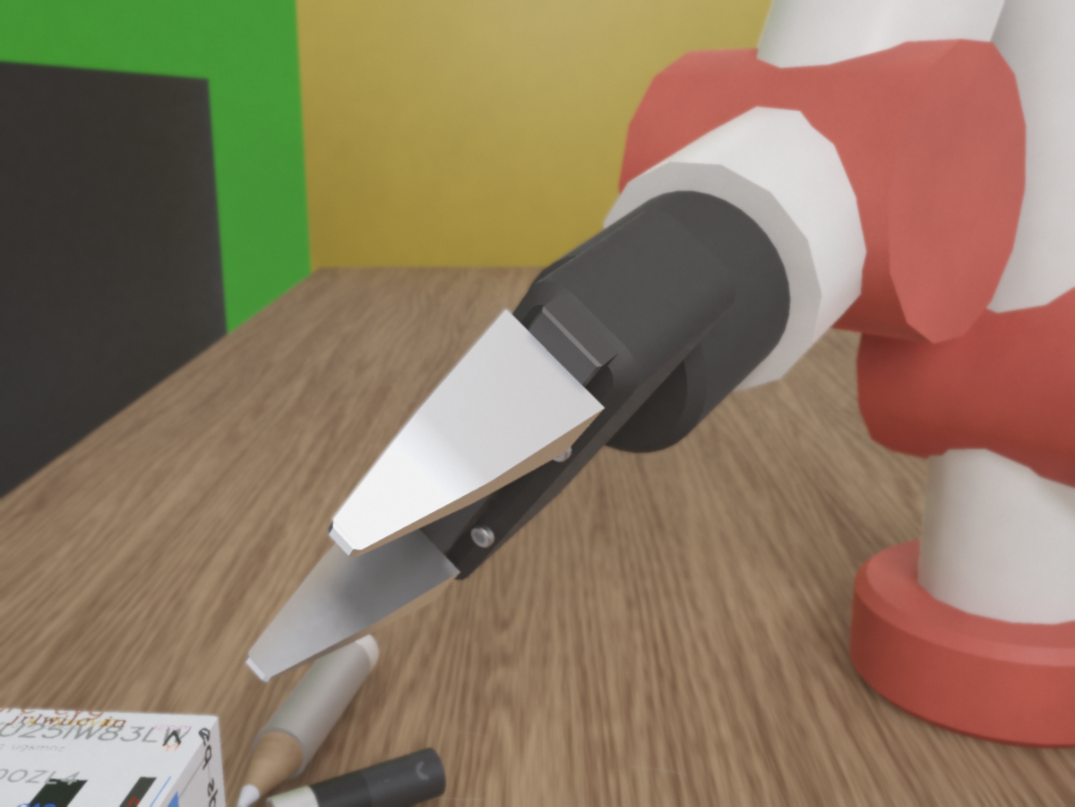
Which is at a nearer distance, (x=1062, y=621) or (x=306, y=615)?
(x=306, y=615)

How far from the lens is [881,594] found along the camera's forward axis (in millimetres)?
390

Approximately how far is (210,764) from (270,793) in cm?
12.2

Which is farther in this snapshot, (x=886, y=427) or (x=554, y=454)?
(x=886, y=427)

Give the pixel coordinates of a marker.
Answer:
(306, 717)

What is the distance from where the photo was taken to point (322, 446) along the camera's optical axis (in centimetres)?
68.4

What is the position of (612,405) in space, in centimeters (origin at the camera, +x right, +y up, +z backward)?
(1.3, 0.0, -19.2)

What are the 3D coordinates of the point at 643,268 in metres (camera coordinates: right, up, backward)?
(0.019, 0.024, -0.199)

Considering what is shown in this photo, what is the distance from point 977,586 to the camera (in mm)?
372

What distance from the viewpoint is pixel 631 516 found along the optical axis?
56.6 cm

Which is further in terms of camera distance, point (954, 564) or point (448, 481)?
point (954, 564)

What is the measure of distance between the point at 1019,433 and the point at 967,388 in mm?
21

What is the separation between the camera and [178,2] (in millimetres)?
2701

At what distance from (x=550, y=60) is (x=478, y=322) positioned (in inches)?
18.46

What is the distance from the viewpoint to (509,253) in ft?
4.746

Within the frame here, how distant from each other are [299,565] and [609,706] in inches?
7.10

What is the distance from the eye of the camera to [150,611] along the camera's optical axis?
460 mm

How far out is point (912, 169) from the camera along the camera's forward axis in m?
0.272
